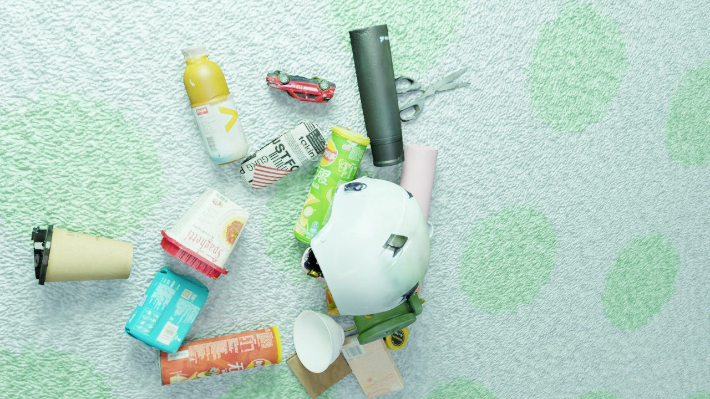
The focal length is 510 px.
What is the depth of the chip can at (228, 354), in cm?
93.7
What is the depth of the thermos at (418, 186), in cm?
100.1
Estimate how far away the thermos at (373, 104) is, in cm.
92.1
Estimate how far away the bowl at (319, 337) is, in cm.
99.5
